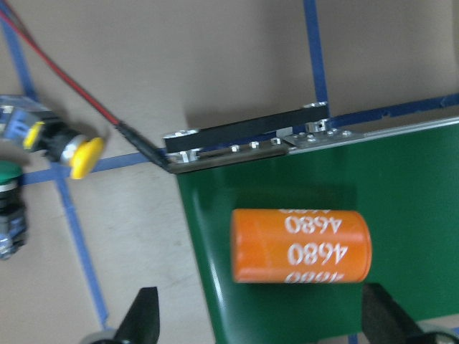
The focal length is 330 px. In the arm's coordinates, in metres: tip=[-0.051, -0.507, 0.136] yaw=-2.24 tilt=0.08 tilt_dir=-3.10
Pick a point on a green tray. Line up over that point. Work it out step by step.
Green tray: pixel (397, 179)
Where the gripper would land: (249, 257)
Error right in the picture ≈ 0.106 m
Error up in the picture ≈ 0.039 m
Picture right, in the arm's axes = (cos(yaw), sin(yaw)) = (cos(-2.24), sin(-2.24)) = (-0.620, -0.784)
Picture up, in the arm's axes = (-sin(yaw), cos(yaw)) = (0.784, -0.620)
Move = error right × picture right + error up × picture up = 0.106 × (-0.620, -0.784) + 0.039 × (0.784, -0.620) = (-0.035, -0.107) m
Goal = tip + move = (-0.051, -0.507) + (-0.035, -0.107) = (-0.086, -0.614) m
Length of the move = √((-0.035)² + (-0.107)²) = 0.113 m
Lined up before moving (within 0.02 m)? 0.113 ≥ 0.02, so no
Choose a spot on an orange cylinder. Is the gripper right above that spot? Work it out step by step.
Orange cylinder: pixel (280, 245)
Where the gripper would land: (249, 257)
Error right in the picture ≈ 0.019 m
Error up in the picture ≈ 0.007 m
Picture right, in the arm's axes = (cos(yaw), sin(yaw)) = (cos(-2.24), sin(-2.24)) = (-0.620, -0.784)
Picture up, in the arm's axes = (-sin(yaw), cos(yaw)) = (0.784, -0.620)
Move = error right × picture right + error up × picture up = 0.019 × (-0.620, -0.784) + 0.007 × (0.784, -0.620) = (-0.006, -0.019) m
Goal = tip + move = (-0.051, -0.507) + (-0.006, -0.019) = (-0.057, -0.526) m
Length of the move = √((-0.006)² + (-0.019)²) = 0.01992 m
Lined up (within 0.02 m)? 0.01992 < 0.02, so yes
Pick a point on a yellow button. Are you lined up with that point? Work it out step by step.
Yellow button: pixel (88, 153)
Where the gripper would land: (249, 257)
Error right in the picture ≈ -0.117 m
Error up in the picture ≈ 0.058 m
Picture right, in the arm's axes = (cos(yaw), sin(yaw)) = (cos(-2.24), sin(-2.24)) = (-0.620, -0.784)
Picture up, in the arm's axes = (-sin(yaw), cos(yaw)) = (0.784, -0.620)
Move = error right × picture right + error up × picture up = -0.117 × (-0.620, -0.784) + 0.058 × (0.784, -0.620) = (0.118, 0.056) m
Goal = tip + move = (-0.051, -0.507) + (0.118, 0.056) = (0.067, -0.451) m
Length of the move = √(0.118² + 0.056²) = 0.131 m
Lined up (within 0.02 m)? 0.131 ≥ 0.02, so no
